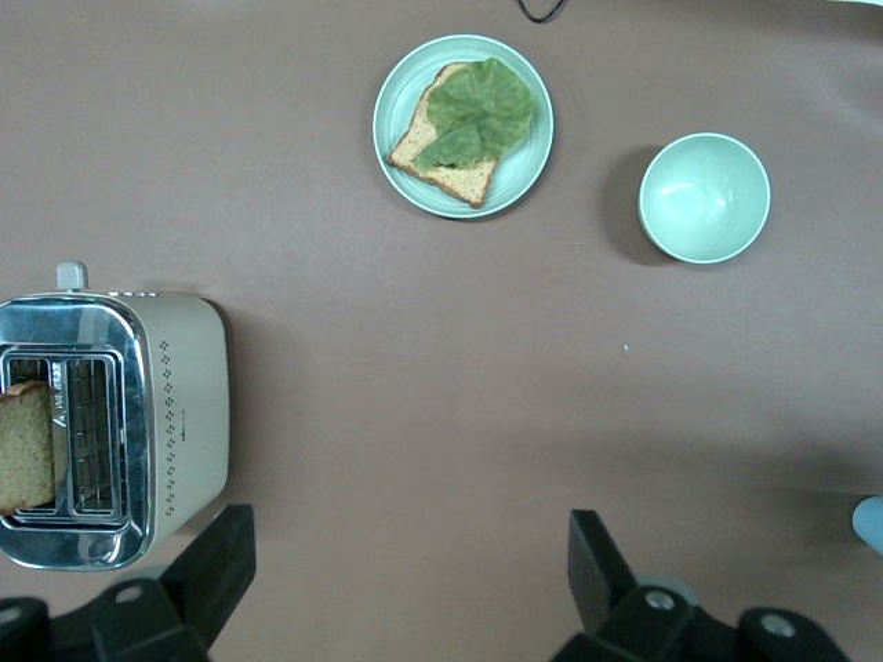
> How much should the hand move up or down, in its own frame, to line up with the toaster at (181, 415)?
1.8in down
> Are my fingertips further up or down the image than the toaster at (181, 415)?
Down
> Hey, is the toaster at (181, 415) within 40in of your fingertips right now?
Yes
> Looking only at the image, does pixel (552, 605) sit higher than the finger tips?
No
